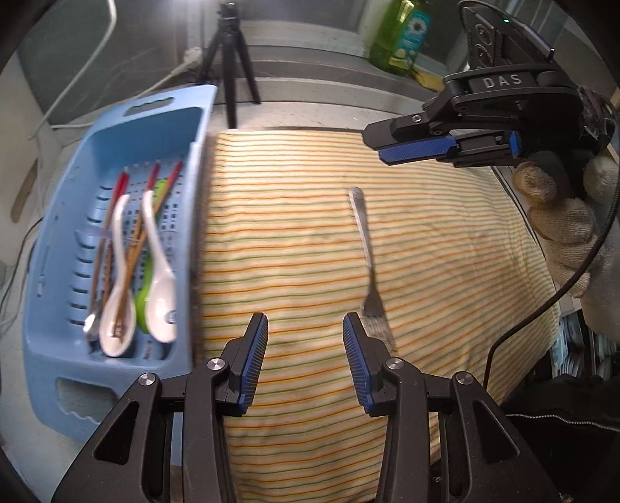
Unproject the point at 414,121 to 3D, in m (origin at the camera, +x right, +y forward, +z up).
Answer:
(0.062, 0.111, 0.079)

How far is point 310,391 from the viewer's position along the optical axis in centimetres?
15.8

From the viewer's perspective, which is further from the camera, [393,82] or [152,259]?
[393,82]

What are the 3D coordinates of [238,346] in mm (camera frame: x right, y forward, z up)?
(-28, 90, -36)

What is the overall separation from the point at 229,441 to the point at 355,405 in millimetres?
103

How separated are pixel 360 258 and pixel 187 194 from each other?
15.9 cm

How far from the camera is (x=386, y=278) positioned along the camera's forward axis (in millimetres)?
215

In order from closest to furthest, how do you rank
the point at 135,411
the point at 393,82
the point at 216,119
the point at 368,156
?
1. the point at 135,411
2. the point at 368,156
3. the point at 216,119
4. the point at 393,82

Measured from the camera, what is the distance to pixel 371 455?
5.48 inches

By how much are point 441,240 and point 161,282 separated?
0.979ft

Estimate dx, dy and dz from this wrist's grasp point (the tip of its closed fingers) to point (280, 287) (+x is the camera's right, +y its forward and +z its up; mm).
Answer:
(-20, 59, 11)

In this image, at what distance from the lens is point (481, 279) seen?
9.27 inches

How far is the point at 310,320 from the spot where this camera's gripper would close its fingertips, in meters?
0.055

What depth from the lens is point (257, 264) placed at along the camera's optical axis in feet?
0.642

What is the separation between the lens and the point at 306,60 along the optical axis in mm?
328

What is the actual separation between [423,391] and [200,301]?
6.62 inches

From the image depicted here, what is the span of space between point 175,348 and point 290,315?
92mm

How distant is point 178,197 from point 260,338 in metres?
0.209

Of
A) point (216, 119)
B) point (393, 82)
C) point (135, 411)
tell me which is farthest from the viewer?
point (393, 82)

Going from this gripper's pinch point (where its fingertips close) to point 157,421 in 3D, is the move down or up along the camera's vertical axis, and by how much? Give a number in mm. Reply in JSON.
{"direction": "down", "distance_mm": 17}

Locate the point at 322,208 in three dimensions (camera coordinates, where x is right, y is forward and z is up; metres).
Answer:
(0.017, 0.236, 0.049)

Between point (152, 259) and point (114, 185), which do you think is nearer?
point (152, 259)

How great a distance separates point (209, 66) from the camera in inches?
10.11

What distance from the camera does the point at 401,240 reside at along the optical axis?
0.238 metres

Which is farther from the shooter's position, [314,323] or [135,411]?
[314,323]

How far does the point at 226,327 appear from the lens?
171 millimetres

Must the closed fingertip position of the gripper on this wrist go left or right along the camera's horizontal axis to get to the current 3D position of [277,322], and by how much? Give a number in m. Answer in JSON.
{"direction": "left", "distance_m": 0.021}
